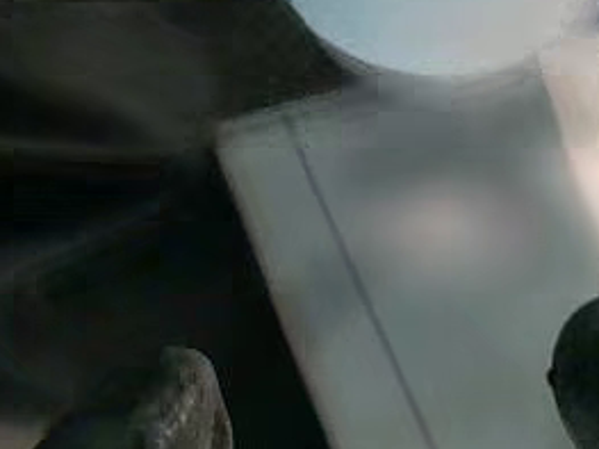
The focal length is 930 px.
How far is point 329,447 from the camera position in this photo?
0.813 m

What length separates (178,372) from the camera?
92mm

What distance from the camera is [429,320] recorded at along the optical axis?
2.838 ft

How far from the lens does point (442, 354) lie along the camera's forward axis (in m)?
0.853

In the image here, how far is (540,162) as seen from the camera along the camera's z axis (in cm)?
92.3

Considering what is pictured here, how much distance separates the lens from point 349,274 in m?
0.877

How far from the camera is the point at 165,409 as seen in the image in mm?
84

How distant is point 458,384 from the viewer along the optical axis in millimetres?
843

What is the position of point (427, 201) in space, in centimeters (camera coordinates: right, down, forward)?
(12.5, -2.1, 90.6)

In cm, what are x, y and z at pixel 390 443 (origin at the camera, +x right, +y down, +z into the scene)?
(8.2, 19.6, 82.1)

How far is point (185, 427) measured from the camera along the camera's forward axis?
85 mm

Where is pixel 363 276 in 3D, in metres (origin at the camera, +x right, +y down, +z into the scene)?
(0.061, 0.050, 0.876)

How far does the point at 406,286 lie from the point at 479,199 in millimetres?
116
